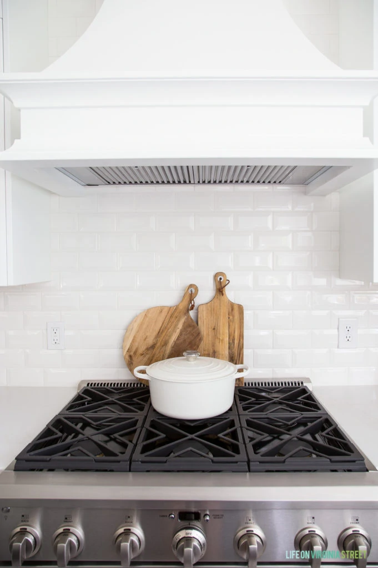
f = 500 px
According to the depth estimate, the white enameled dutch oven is one hundred forty-five centimetres from the camera.
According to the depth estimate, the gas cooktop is one hundred forty-six centimetres from the camera.
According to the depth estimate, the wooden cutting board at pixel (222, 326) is one hundred eighty-eight centimetres from the camera.
